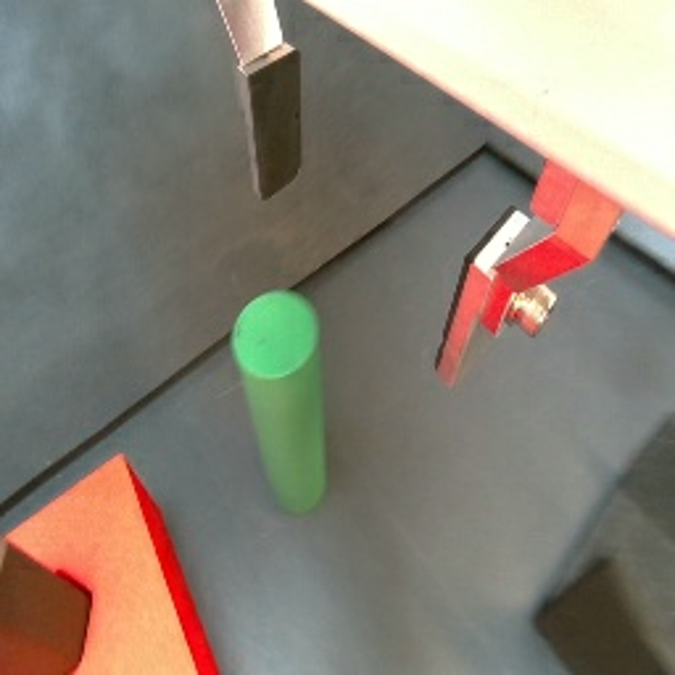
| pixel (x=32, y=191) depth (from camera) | 22.6 cm |
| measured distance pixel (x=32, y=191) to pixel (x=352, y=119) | 21.2 cm |
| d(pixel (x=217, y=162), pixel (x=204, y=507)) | 16.4 cm |
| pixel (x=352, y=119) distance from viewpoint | 31.5 cm |
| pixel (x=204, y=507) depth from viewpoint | 23.0 cm |
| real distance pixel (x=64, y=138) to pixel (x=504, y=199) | 32.4 cm |
